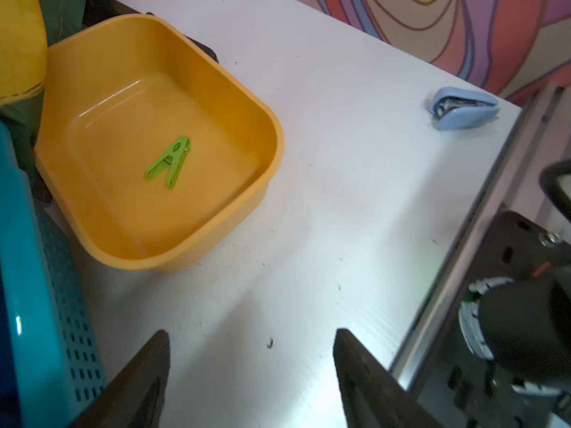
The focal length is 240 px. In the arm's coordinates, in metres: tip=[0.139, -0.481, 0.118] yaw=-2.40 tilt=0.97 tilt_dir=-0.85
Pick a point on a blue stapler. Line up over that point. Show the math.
Blue stapler: pixel (464, 107)
Spot straight below the gripper: (248, 348)
Error right in the image ≈ 0.226 m
Error up in the image ≈ 0.210 m
Image right, in the arm's axes = (cos(yaw), sin(yaw)) = (cos(-2.40), sin(-2.40)) = (-0.737, -0.675)
Image up, in the arm's axes = (-sin(yaw), cos(yaw)) = (0.675, -0.737)
Move = error right × image right + error up × image up = 0.226 × (-0.737, -0.675) + 0.210 × (0.675, -0.737) = (-0.025, -0.307) m
New position = tip + move = (0.139, -0.481) + (-0.025, -0.307) = (0.114, -0.788) m
Length of the move = √((-0.025)² + (-0.307)²) = 0.308 m
Lined up before moving (within 0.02 m)? 0.308 ≥ 0.02, so no
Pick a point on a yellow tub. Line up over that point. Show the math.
Yellow tub: pixel (274, 126)
Spot straight below the gripper: (248, 348)
Error right in the image ≈ 0.018 m
Error up in the image ≈ 0.144 m
Image right, in the arm's axes = (cos(yaw), sin(yaw)) = (cos(-2.40), sin(-2.40)) = (-0.737, -0.675)
Image up, in the arm's axes = (-sin(yaw), cos(yaw)) = (0.675, -0.737)
Move = error right × image right + error up × image up = 0.018 × (-0.737, -0.675) + 0.144 × (0.675, -0.737) = (0.084, -0.118) m
New position = tip + move = (0.139, -0.481) + (0.084, -0.118) = (0.223, -0.599) m
Length of the move = √(0.084² + (-0.118)²) = 0.145 m
Lined up before moving (within 0.02 m)? 0.145 ≥ 0.02, so no
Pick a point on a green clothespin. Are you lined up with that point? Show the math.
Green clothespin: pixel (169, 163)
Spot straight below the gripper: (248, 348)
Error right in the image ≈ -0.082 m
Error up in the image ≈ 0.156 m
Image right, in the arm's axes = (cos(yaw), sin(yaw)) = (cos(-2.40), sin(-2.40)) = (-0.737, -0.675)
Image up, in the arm's axes = (-sin(yaw), cos(yaw)) = (0.675, -0.737)
Move = error right × image right + error up × image up = -0.082 × (-0.737, -0.675) + 0.156 × (0.675, -0.737) = (0.166, -0.060) m
New position = tip + move = (0.139, -0.481) + (0.166, -0.060) = (0.305, -0.541) m
Length of the move = √(0.166² + (-0.060)²) = 0.177 m
Lined up (within 0.02 m)? 0.177 ≥ 0.02, so no
